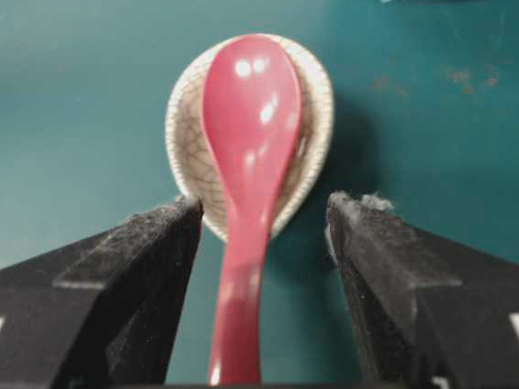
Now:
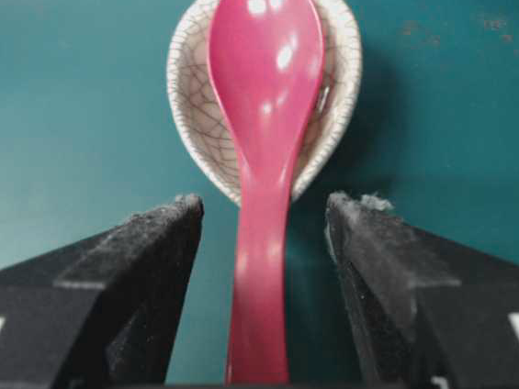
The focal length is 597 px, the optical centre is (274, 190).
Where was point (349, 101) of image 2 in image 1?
[321, 150]
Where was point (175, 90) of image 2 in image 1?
[173, 141]
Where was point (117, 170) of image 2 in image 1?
[123, 210]
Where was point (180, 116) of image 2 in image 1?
[176, 163]
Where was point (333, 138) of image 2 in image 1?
[308, 183]
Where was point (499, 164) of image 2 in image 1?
[459, 203]
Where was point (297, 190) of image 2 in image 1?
[276, 228]
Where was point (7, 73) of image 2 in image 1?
[28, 125]
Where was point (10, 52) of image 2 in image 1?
[31, 107]
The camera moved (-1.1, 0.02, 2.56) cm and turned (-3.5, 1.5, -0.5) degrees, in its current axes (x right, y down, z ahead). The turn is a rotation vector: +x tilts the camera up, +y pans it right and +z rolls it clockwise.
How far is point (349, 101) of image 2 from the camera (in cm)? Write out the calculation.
Match in image 1: (321, 150)
Lens distortion: small
Corrected for the turn = (321, 150) rotated by (3.5, -1.5, 0.5) degrees = (306, 114)
Shift in x = 306 - 349 = -43 px
Pixels from centre = 306 - 274 = 32 px
Depth = (focal length * move right - pixels from centre * move ahead) / shift = (597 * (-1.1) - 32 * 2.56) / (-43) = (-656.7 - 81.92) / (-43) = -738.62 / (-43) = 17.2 cm
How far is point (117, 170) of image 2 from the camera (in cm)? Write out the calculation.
Match in image 1: (123, 210)
Lens distortion: small
Corrected for the turn = (123, 210) rotated by (3.5, -1.5, 0.5) degrees = (106, 172)
Shift in x = 106 - 117 = -11 px
Pixels from centre = 106 - 274 = -168 px
Depth = (focal length * move right - pixels from centre * move ahead) / shift = (597 * (-1.1) - (-168) * 2.56) / (-11) = (-656.7 - (-430.08)) / (-11) = -226.62 / (-11) = 20.6 cm
